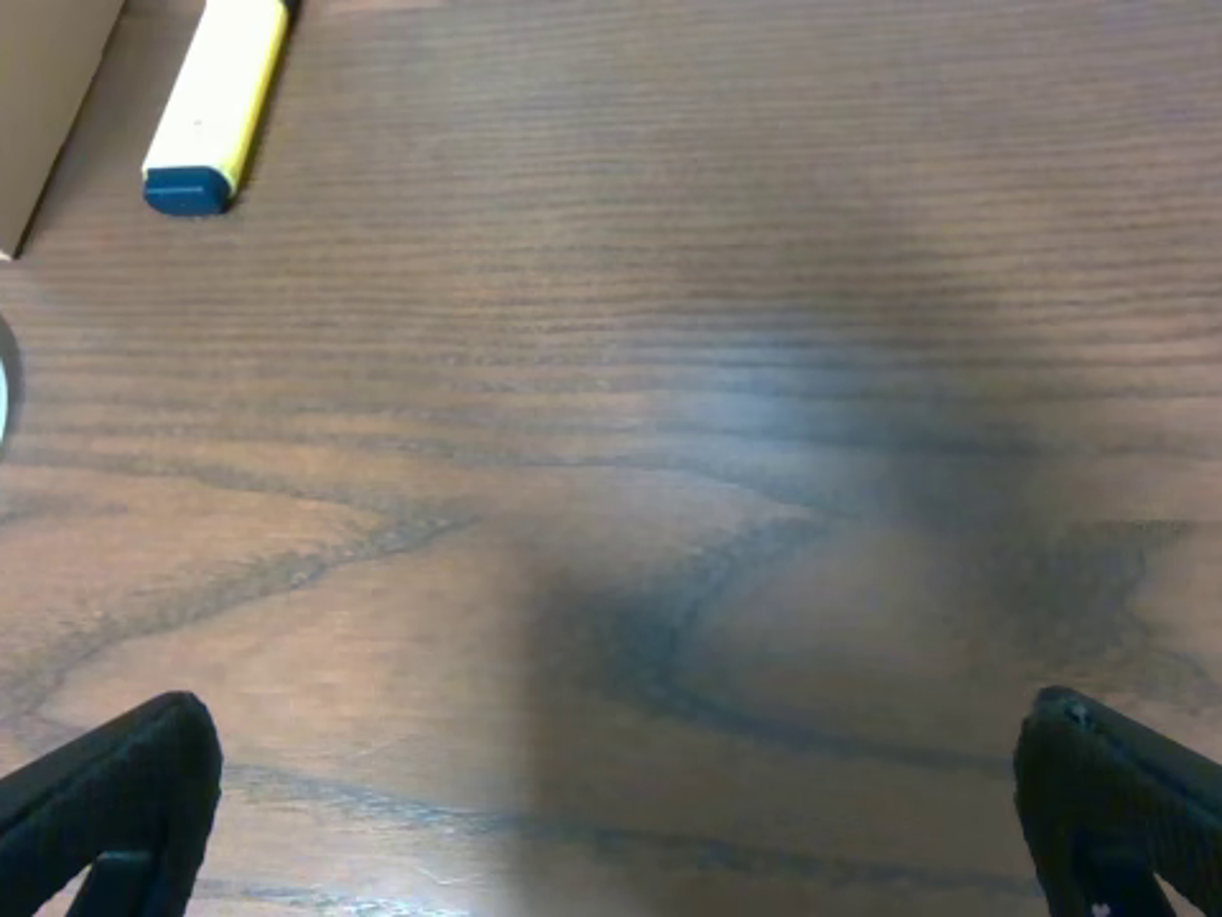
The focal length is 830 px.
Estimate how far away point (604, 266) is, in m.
0.220
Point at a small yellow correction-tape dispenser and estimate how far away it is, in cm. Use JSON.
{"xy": [217, 100], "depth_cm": 24.4}
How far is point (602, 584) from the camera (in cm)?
18.5
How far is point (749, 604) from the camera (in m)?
0.180
